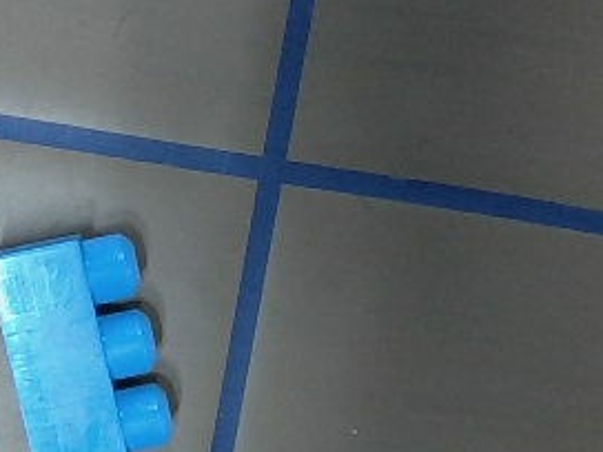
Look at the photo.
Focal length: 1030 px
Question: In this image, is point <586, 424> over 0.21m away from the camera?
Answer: yep

